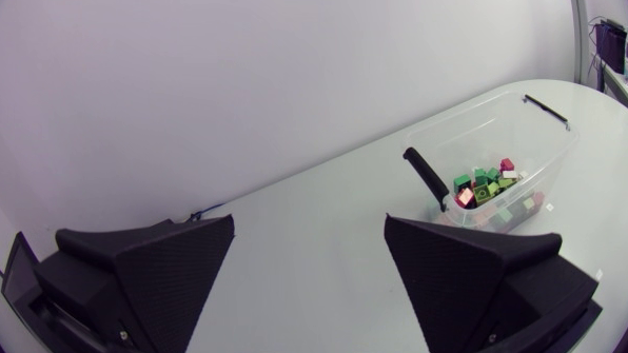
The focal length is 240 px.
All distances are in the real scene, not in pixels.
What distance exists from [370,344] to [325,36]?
640 mm

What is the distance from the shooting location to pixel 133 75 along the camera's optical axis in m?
0.461

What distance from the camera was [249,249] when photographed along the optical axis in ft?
1.807

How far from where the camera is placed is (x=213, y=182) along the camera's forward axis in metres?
0.693

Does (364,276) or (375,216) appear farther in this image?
(375,216)

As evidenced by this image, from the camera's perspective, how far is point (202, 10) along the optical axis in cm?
41.5

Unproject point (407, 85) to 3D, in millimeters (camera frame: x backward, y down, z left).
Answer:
(-612, -255, -269)

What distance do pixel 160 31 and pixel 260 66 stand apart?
28.6cm

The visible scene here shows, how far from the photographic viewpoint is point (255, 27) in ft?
1.538

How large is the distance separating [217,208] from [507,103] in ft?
2.714

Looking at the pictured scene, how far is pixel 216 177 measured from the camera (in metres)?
0.684

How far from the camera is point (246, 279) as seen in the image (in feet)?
1.578

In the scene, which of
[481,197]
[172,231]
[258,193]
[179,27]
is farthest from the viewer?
[258,193]

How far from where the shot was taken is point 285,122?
2.048ft

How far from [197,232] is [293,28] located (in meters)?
0.554

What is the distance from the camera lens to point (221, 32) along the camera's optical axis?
1.506 feet

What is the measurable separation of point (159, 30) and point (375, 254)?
0.705m

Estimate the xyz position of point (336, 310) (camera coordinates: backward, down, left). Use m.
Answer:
(-0.365, 0.231, -0.040)

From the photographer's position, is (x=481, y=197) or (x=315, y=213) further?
(x=315, y=213)

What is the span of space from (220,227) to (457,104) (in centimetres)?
79.1

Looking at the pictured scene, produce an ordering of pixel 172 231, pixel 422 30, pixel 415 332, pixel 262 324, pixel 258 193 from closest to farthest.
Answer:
pixel 172 231 → pixel 415 332 → pixel 262 324 → pixel 422 30 → pixel 258 193

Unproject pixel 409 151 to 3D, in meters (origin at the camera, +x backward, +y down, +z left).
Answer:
(-0.318, -0.034, -0.135)

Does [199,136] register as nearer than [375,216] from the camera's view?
No
